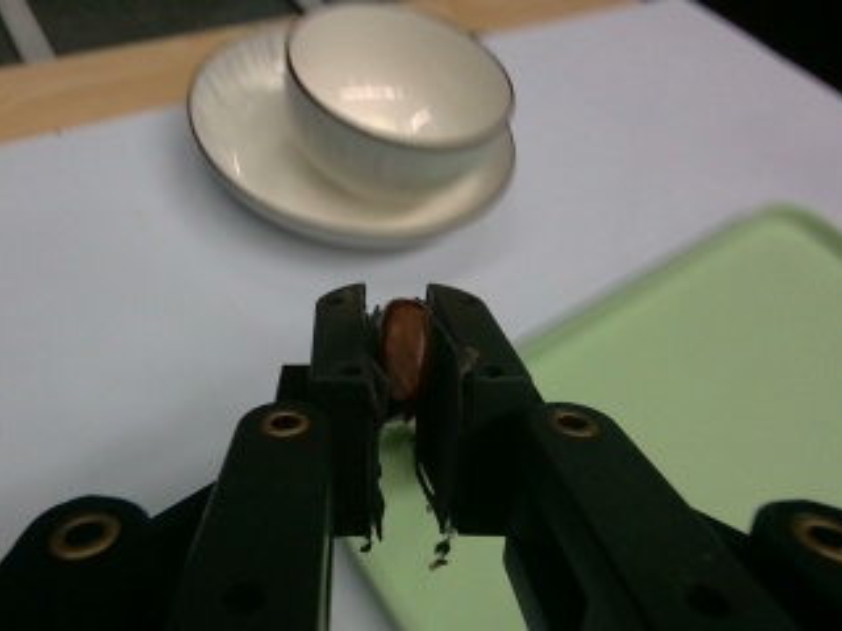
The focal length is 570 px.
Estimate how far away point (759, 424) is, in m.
0.277
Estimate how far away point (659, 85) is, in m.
0.456
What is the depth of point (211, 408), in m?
0.237
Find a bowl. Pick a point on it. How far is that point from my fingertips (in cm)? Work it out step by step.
Where the fingertips would meet: pixel (390, 353), depth ≈ 11.4 cm
Bowl: pixel (398, 88), depth ≈ 31.1 cm
Forward = object depth - fingertip depth = 31.1 - 11.4 = 19.7 cm
Right of the fingertips ≈ 2.1 cm
Down from the fingertips ≈ -13.2 cm
Straight-line distance = sqrt(forward^2 + right^2 + down^2) = sqrt(19.7^2 + 2.1^2 + (-13.2)^2) = 23.8 cm
